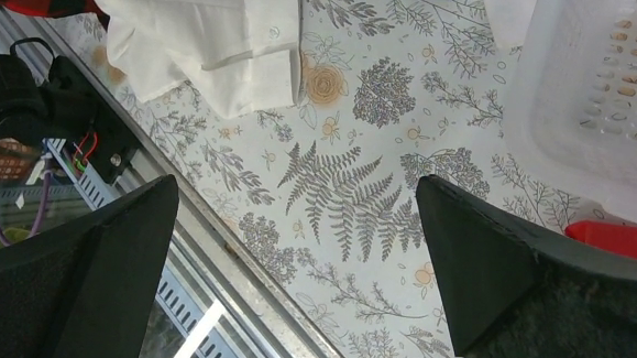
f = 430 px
**Question:** If we want the gripper farther from the basket at (575, 116), do we nudge it right or left?
**Answer:** left

**Question:** Would the fingertips undershoot the basket at (575, 116) if the gripper advanced 7 cm? (yes/no)
**Answer:** yes

